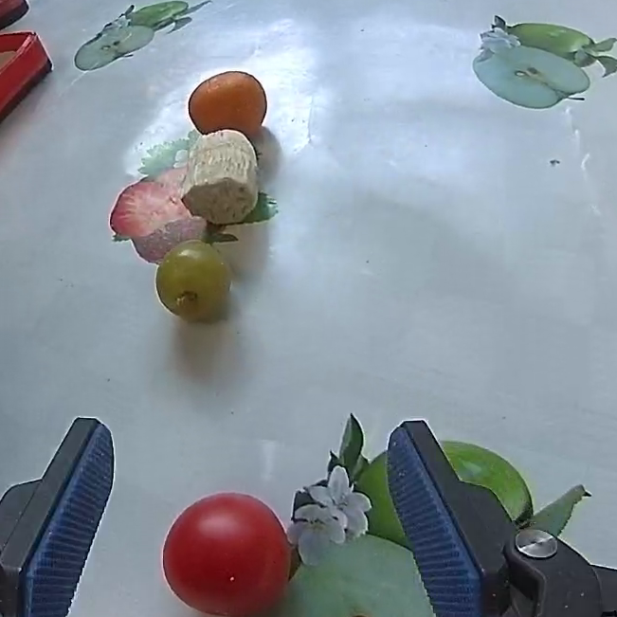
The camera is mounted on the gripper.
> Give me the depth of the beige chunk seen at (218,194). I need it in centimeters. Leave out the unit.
21.6
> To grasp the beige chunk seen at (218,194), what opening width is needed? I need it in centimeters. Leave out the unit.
2.8
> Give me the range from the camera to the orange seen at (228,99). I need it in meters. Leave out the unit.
0.245
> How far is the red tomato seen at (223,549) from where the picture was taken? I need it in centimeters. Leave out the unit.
12.7
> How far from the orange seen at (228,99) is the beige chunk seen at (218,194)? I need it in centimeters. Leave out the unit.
5.5
